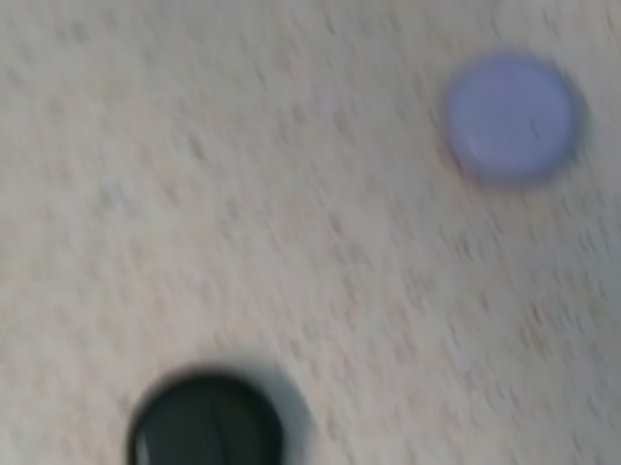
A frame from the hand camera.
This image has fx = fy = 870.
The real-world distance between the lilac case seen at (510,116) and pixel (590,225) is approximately five centimetres.
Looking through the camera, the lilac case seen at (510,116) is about thirty-two centimetres away.
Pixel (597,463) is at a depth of twenty-nine centimetres.
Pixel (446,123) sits thirty-two centimetres from the camera.
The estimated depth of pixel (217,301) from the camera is thirty centimetres.
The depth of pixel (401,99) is thirty-three centimetres.
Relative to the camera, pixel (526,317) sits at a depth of thirty-one centimetres.
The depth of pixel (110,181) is thirty-one centimetres.
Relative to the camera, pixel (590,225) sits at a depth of thirty-two centimetres.
